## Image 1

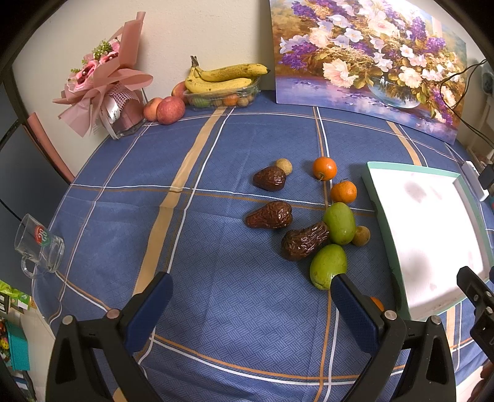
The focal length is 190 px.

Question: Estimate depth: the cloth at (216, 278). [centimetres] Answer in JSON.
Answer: {"estimate_cm": 20.4}

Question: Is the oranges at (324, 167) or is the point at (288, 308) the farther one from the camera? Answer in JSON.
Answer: {"estimate": "oranges at (324, 167)"}

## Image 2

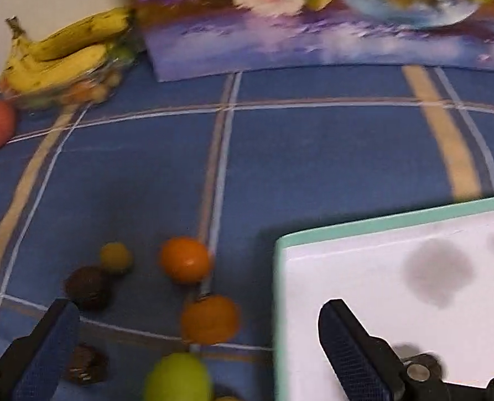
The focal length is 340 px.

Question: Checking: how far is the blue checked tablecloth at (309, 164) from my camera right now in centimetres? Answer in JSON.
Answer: {"estimate_cm": 27.6}

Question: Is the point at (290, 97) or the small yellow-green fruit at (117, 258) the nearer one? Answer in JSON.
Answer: {"estimate": "small yellow-green fruit at (117, 258)"}

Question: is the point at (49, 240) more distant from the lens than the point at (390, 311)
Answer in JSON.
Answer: {"estimate": true}

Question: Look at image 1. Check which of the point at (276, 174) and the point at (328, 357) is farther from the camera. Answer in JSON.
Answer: {"estimate": "point at (276, 174)"}

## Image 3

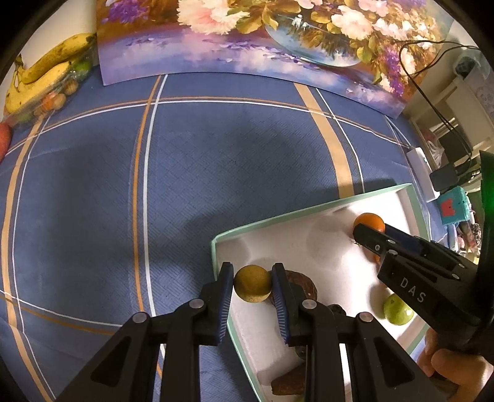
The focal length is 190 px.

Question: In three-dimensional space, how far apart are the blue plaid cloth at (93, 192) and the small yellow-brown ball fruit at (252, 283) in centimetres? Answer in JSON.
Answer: {"estimate_cm": 16.0}

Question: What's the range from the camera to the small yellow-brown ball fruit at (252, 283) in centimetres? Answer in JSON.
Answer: {"estimate_cm": 11.2}

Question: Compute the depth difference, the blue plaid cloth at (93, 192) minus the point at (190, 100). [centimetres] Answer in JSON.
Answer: {"estimate_cm": -5.0}

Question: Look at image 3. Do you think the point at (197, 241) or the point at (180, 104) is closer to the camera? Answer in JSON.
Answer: {"estimate": "point at (197, 241)"}

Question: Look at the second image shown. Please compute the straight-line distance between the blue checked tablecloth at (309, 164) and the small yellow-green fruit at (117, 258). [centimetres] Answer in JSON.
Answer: {"estimate_cm": 17.0}

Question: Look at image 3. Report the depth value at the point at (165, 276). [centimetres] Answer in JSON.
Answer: {"estimate_cm": 13.2}

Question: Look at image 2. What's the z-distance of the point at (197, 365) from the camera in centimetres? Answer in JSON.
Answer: {"estimate_cm": 17.9}

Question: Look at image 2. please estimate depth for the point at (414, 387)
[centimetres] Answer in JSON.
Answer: {"estimate_cm": 6.6}

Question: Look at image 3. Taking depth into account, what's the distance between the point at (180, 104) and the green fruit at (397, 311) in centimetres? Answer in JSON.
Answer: {"estimate_cm": 33.2}

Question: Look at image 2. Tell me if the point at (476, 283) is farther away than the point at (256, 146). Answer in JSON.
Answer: {"estimate": false}

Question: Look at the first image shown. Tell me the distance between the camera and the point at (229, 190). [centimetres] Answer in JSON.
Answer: {"estimate_cm": 26.7}

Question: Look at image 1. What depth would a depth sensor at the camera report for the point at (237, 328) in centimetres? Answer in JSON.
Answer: {"estimate_cm": 17.3}

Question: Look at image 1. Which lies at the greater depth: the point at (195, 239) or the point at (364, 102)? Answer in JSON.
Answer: {"estimate": "point at (364, 102)"}

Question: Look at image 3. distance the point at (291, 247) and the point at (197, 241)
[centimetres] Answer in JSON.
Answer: {"estimate_cm": 7.9}

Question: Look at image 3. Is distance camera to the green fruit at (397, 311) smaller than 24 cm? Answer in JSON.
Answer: {"estimate": true}

